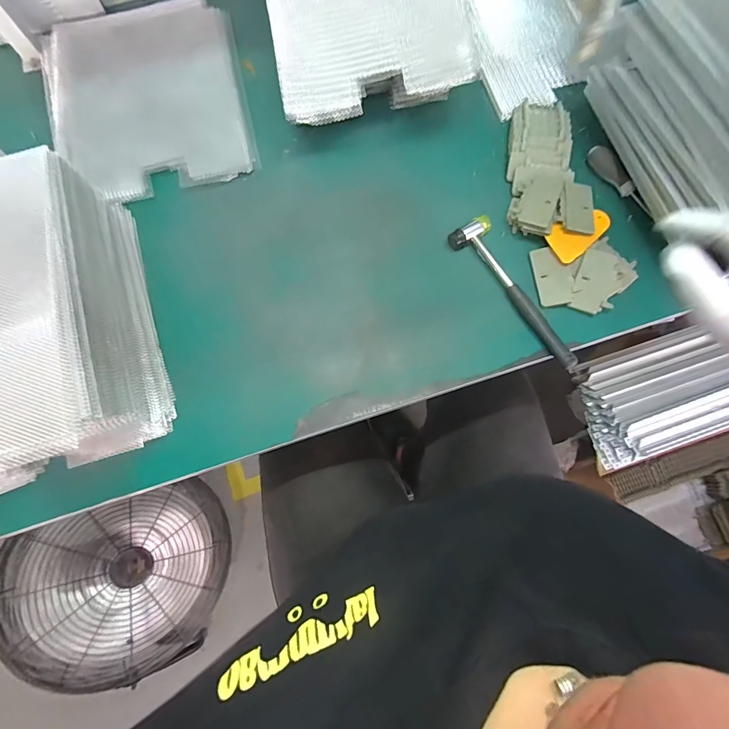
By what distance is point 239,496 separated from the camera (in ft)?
3.94

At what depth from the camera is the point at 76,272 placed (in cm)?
43.7

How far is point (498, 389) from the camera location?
2.392 feet

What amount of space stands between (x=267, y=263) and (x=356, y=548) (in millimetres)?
412

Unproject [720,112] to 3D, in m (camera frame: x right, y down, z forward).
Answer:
(0.375, -0.265, 0.399)

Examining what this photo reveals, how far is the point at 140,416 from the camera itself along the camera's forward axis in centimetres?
46.8

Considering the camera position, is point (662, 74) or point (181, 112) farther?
point (181, 112)

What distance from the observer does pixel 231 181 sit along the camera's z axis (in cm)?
60.0

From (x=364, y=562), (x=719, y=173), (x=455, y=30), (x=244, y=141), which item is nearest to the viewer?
(x=364, y=562)

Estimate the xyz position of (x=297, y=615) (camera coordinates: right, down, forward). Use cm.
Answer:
(-4.4, 16.6, 26.6)

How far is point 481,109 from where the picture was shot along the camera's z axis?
0.62 meters

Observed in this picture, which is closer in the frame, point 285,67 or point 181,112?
point 285,67

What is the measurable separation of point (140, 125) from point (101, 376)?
44.1 centimetres

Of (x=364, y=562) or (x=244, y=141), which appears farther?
(x=244, y=141)

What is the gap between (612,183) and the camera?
1.860ft

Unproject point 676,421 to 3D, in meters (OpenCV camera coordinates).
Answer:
(0.467, 0.085, 0.574)

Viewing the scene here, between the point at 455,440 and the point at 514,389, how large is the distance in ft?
0.55

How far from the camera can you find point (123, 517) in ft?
2.96

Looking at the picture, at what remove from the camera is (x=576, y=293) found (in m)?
0.53

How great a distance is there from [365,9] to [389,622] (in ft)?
2.27

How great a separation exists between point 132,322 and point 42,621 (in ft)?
2.27

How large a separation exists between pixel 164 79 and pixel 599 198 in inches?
27.76

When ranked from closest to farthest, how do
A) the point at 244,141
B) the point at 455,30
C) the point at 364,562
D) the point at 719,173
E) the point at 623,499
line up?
the point at 364,562, the point at 719,173, the point at 455,30, the point at 244,141, the point at 623,499
